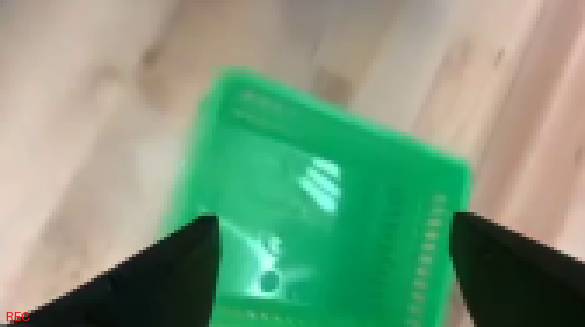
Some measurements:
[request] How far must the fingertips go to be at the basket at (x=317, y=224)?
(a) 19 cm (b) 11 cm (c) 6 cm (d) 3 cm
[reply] (a)
